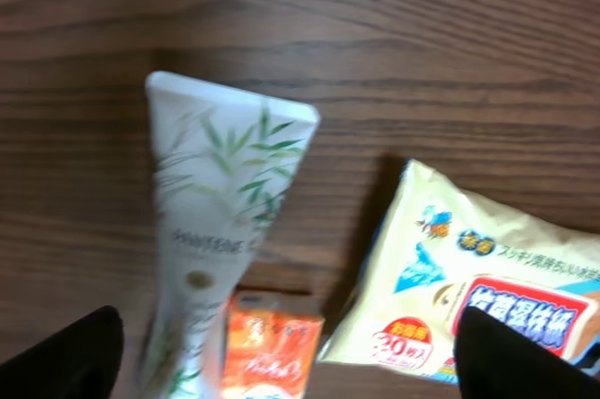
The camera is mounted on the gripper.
- Suppose the left side of the image were blacked out. Would the part of the snack bag at (465, 253) be hidden?
- No.
- If the items were listed from top to bottom as they appear in the image, would the white Pantene tube at (231, 135) come before the small orange packet at (274, 319)?
- Yes.
- If I pad the canvas so the snack bag at (465, 253) ends up centred, which side needs no padding, left or right?
- Left.
